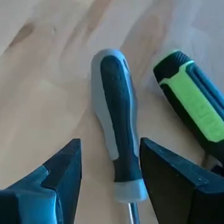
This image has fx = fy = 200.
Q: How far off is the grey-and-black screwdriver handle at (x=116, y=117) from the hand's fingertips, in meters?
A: approx. 0.023 meters
